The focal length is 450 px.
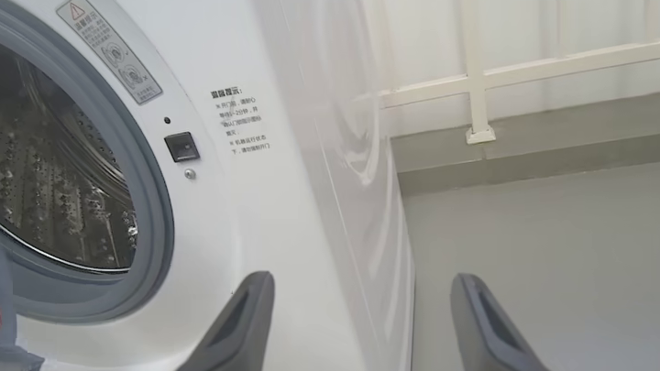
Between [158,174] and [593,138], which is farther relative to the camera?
[593,138]

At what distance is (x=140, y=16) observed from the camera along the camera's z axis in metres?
0.301

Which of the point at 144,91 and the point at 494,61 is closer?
the point at 144,91

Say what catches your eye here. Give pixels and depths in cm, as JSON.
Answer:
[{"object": "white railing", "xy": [592, 60], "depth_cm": 111.2}]

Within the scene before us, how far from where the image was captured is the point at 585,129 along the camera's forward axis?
1.108 meters

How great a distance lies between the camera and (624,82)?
3.976 feet

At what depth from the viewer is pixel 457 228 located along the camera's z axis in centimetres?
99.2

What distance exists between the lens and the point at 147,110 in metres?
0.351

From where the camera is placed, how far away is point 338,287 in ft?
1.217

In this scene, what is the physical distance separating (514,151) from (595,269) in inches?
16.42

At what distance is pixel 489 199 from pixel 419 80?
390 mm

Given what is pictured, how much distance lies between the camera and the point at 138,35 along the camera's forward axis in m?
0.324

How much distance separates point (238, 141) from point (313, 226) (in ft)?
0.269

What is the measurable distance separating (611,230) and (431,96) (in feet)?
1.842

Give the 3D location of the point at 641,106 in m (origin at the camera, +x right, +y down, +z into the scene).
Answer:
(0.786, -0.200, 1.137)

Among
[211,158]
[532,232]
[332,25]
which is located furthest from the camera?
[532,232]

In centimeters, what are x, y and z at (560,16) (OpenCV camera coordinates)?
(55.0, -40.1, 111.5)

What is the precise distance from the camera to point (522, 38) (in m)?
1.187
